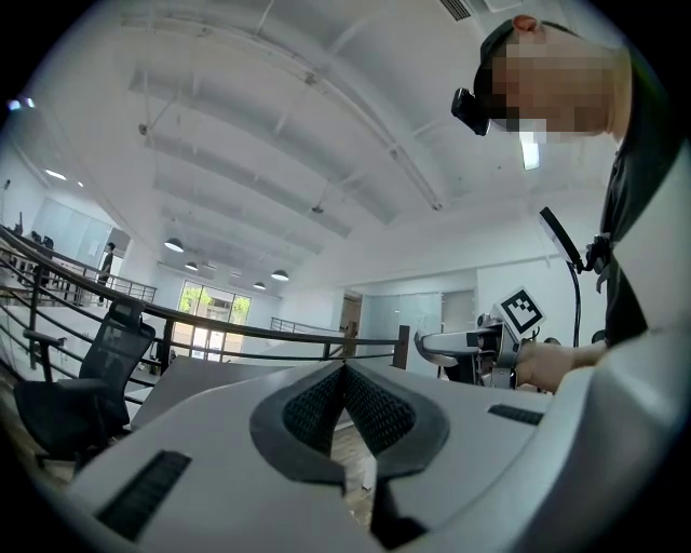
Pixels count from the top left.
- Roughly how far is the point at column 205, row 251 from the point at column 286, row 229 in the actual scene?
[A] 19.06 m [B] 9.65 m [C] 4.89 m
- C
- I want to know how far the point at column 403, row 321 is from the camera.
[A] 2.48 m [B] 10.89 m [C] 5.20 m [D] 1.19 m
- C
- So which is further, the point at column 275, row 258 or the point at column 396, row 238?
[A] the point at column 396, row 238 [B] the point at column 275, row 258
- B
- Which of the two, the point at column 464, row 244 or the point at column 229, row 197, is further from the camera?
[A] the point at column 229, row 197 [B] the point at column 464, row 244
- A
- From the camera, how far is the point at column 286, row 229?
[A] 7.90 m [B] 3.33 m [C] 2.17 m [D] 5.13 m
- D
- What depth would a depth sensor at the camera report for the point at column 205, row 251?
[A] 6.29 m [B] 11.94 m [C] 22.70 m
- A
